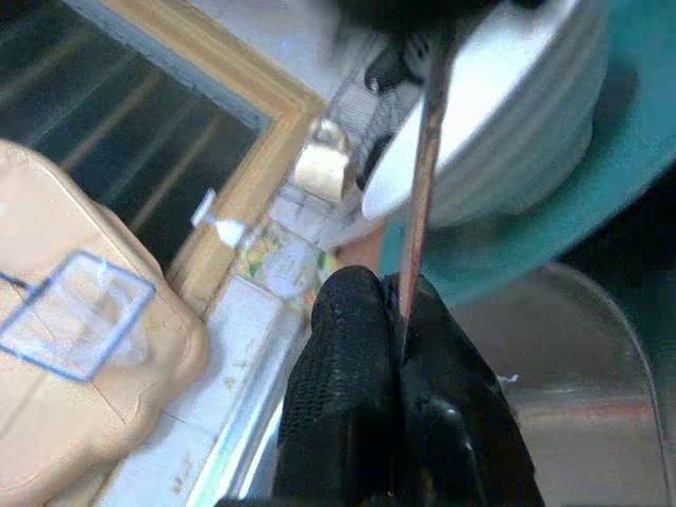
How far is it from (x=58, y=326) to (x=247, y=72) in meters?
0.531

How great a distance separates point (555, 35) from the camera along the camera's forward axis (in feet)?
0.534

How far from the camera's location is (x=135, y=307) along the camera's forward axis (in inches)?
18.52

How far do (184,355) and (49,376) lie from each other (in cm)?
13.5

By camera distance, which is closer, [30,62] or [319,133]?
[319,133]

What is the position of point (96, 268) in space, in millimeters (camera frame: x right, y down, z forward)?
(-278, 15, 484)

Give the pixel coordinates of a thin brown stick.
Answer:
[423,158]

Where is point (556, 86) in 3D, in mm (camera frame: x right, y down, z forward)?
(90, -71, 179)

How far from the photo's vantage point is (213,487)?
18.17 inches

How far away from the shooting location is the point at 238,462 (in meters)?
0.465

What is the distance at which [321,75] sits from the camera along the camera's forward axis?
818 millimetres

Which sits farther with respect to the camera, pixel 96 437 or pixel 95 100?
pixel 95 100

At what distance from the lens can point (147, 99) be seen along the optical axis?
719 mm

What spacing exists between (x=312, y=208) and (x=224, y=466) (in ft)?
1.199

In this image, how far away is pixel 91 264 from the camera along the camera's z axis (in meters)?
0.484

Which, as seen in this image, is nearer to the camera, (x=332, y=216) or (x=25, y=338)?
(x=25, y=338)

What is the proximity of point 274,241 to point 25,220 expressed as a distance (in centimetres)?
30.7

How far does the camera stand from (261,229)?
0.482 m
